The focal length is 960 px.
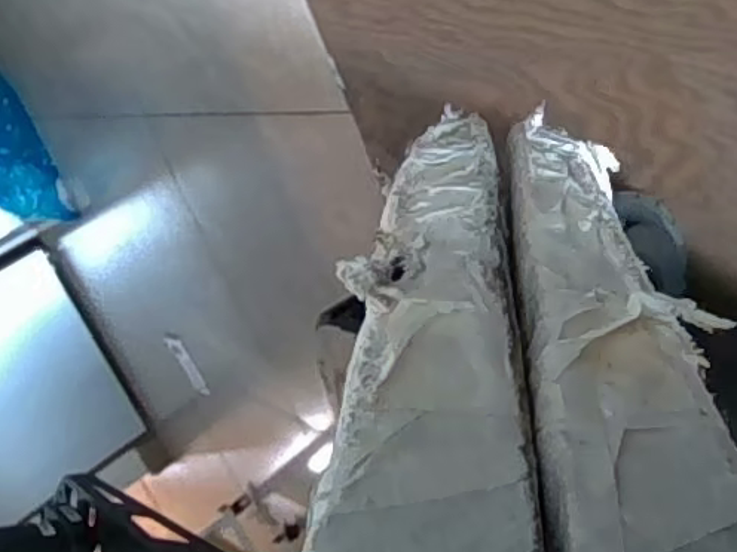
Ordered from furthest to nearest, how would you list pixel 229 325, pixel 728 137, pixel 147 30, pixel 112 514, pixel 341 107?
pixel 229 325 > pixel 147 30 > pixel 341 107 > pixel 112 514 > pixel 728 137

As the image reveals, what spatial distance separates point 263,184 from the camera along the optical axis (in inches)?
52.25

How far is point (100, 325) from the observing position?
2786mm

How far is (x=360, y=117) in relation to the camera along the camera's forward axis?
1.032 meters

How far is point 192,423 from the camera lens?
8.355ft

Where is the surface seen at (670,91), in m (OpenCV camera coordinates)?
(0.222, -0.136, 0.676)

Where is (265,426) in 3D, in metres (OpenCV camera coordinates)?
(-0.213, 0.313, 2.042)

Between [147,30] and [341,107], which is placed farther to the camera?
[147,30]

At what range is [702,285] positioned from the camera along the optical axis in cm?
76.6

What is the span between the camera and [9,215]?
2.370 metres

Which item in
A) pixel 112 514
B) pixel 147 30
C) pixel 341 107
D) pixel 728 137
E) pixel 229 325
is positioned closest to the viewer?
pixel 728 137

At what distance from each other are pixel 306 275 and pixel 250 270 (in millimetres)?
202

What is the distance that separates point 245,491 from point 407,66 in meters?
1.822

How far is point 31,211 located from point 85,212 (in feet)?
0.393

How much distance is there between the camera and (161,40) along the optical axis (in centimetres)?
132.9

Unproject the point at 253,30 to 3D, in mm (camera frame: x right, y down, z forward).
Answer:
(-133, -289, 1105)

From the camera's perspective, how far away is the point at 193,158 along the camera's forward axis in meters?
1.491

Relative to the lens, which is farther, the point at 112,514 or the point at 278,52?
the point at 278,52

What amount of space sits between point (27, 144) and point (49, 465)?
1104mm

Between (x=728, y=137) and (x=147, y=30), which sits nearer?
(x=728, y=137)

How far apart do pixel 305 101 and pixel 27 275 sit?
72.23 inches

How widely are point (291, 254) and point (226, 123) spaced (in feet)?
0.700

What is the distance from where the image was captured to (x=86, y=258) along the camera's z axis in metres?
2.452
